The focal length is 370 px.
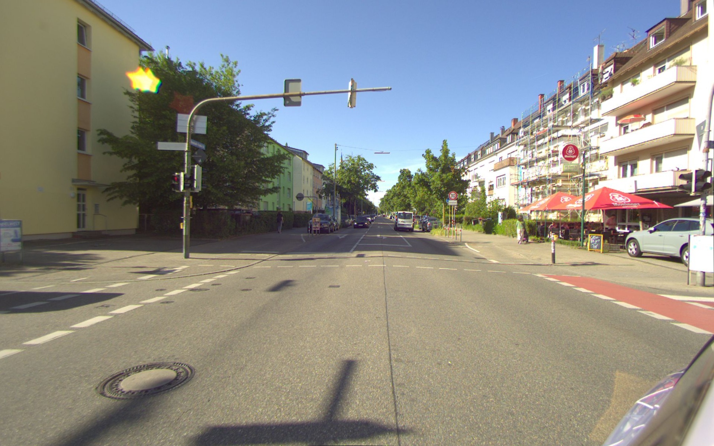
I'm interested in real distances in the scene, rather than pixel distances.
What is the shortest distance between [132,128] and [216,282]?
15327 millimetres

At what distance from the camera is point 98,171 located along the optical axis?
2076 cm

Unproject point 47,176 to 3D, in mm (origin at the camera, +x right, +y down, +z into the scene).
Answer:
(-14555, -1941, 17613)

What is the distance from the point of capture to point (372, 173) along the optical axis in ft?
197

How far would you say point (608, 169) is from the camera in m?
27.8

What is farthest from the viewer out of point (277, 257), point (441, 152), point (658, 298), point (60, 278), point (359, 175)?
point (359, 175)

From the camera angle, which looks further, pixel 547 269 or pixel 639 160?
pixel 639 160

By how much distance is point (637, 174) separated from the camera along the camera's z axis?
23056 mm

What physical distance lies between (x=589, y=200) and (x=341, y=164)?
1572 inches

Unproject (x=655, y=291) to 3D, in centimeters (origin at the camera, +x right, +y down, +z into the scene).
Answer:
(650, 151, 793)

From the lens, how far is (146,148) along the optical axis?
17601 mm

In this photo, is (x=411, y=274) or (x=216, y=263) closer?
(x=411, y=274)

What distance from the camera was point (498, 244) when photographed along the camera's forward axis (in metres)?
19.8

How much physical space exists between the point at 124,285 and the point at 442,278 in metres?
7.15

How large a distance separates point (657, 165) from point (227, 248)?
2591 centimetres

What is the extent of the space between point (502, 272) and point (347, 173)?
47.4m

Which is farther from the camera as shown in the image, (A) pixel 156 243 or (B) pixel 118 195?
(B) pixel 118 195

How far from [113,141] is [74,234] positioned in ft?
16.6

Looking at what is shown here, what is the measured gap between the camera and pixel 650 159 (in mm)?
23500

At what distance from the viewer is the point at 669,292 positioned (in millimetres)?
7968

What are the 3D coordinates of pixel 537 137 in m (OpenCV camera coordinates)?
(17.72, -7.45, 35.19)

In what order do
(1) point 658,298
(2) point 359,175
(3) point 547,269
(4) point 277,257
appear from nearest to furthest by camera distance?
1. (1) point 658,298
2. (3) point 547,269
3. (4) point 277,257
4. (2) point 359,175

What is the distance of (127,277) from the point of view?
30.2 feet
